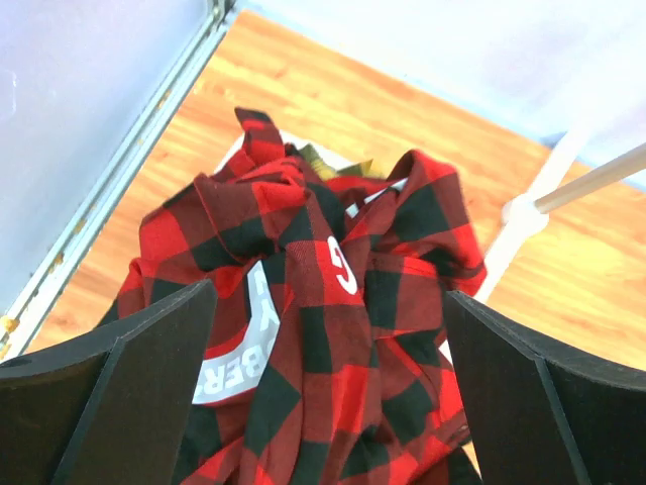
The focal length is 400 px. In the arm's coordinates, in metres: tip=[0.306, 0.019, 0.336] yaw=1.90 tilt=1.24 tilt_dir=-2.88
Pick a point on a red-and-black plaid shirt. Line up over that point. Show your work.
Red-and-black plaid shirt: pixel (333, 320)
Where the gripper would land: (306, 320)
Gap right in the image ~ 0.014 m
Gap up in the image ~ 0.001 m
Image right, in the arm's axes = (cos(yaw), sin(yaw)) = (cos(1.90), sin(1.90)) = (-0.323, 0.946)
Image up, in the arm's axes = (-sin(yaw), cos(yaw)) = (-0.946, -0.323)
Move = gap right * image right + gap up * image up = 0.014 * (-0.323, 0.946) + 0.001 * (-0.946, -0.323) = (-0.005, 0.013) m
Target = tip + move = (0.306, 0.019) + (-0.005, 0.013) = (0.301, 0.032) m
Distance to move = sqrt((-0.005)**2 + 0.013**2) = 0.014 m
Lined up to begin with (within 0.02 m)? 0.014 < 0.02, so yes
